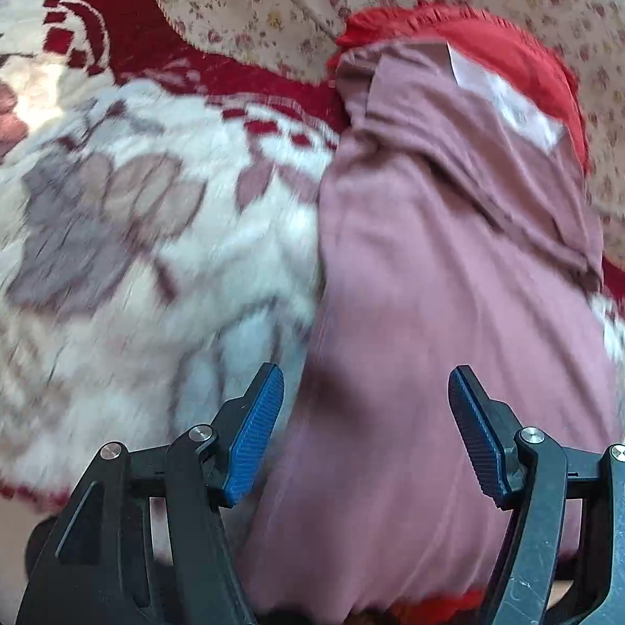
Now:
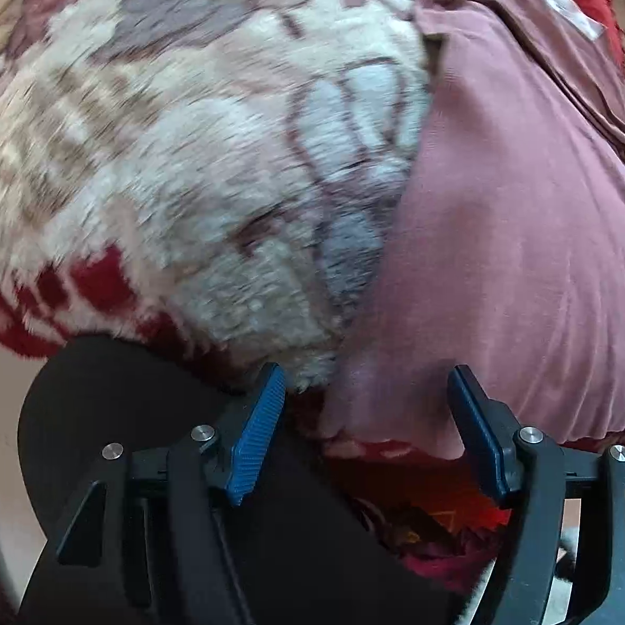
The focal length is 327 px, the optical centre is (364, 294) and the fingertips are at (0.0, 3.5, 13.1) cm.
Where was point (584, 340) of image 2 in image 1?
[474, 527]
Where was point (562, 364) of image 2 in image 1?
[447, 551]
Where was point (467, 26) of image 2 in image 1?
[376, 213]
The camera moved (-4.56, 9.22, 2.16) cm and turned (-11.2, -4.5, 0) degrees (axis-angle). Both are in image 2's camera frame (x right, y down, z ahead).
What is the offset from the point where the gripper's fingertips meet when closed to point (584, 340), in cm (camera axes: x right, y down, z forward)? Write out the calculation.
Same point in image 1: (474, 527)
Lens distortion: too large to triangulate
Depth by eye ~ 15.6 cm
Right of the camera ~ 12.7 cm
Down from the camera ~ 2.7 cm
From the fingertips = (right, down, depth) - fingertips = (12.7, 2.7, 15.6) - (0.0, 3.5, 13.1) = (12.7, -0.8, 2.5) cm
Between the fingers? no
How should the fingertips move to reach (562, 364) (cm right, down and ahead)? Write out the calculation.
Same point in image 1: (447, 551)
Lens distortion: too large to triangulate
Depth by eye ~ 15.0 cm
Right of the camera ~ 10.6 cm
Down from the camera ~ 3.8 cm
From the fingertips = (right, down, depth) - fingertips = (10.6, 3.8, 15.0) - (0.0, 3.5, 13.1) = (10.6, 0.3, 1.9) cm
Between the fingers? no
